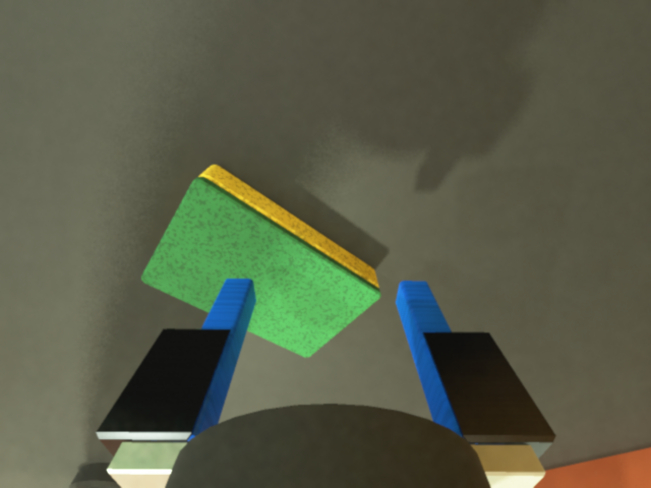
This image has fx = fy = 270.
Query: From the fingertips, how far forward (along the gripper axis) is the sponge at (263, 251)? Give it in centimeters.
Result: around 2.5 cm
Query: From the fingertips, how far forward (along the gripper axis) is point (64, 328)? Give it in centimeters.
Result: around 5.1 cm
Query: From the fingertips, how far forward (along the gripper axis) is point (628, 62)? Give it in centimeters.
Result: around 4.9 cm
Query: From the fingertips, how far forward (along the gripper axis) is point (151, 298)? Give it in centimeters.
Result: around 5.1 cm
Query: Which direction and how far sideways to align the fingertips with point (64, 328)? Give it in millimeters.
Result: left: 192 mm
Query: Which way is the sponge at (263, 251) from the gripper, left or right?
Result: left
